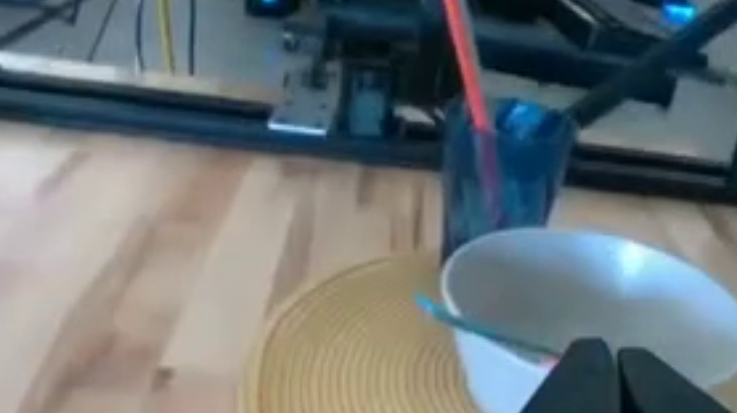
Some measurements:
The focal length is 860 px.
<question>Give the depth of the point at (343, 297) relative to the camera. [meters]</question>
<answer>Approx. 0.56 m</answer>
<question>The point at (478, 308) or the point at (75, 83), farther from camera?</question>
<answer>The point at (75, 83)</answer>
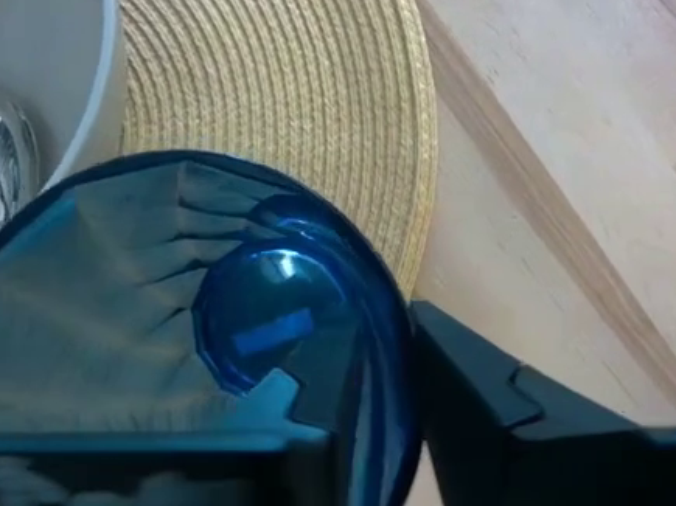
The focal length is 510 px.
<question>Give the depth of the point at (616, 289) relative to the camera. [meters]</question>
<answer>Approx. 0.20 m</answer>
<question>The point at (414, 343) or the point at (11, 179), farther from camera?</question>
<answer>The point at (11, 179)</answer>
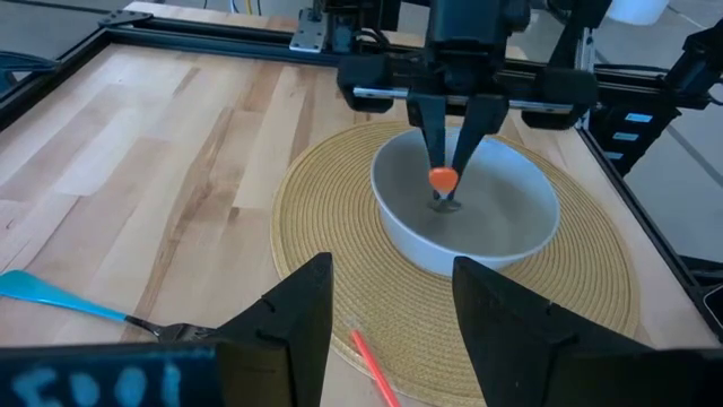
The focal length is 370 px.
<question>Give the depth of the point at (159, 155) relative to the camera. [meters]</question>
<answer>Approx. 0.40 m</answer>
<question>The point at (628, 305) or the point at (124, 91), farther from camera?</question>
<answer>The point at (124, 91)</answer>
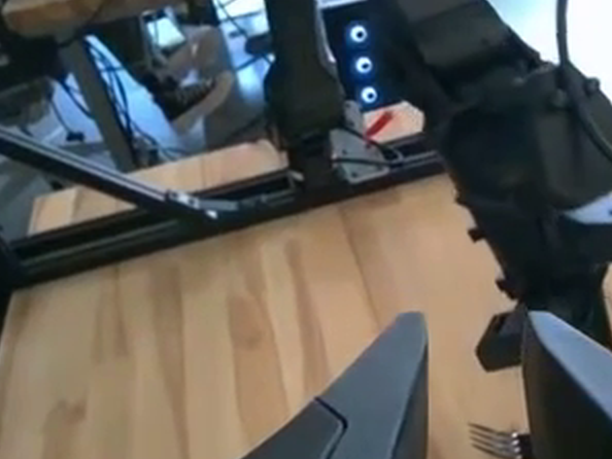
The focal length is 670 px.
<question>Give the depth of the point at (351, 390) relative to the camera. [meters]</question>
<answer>Approx. 0.08 m</answer>
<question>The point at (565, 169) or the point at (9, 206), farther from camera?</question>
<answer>The point at (9, 206)</answer>
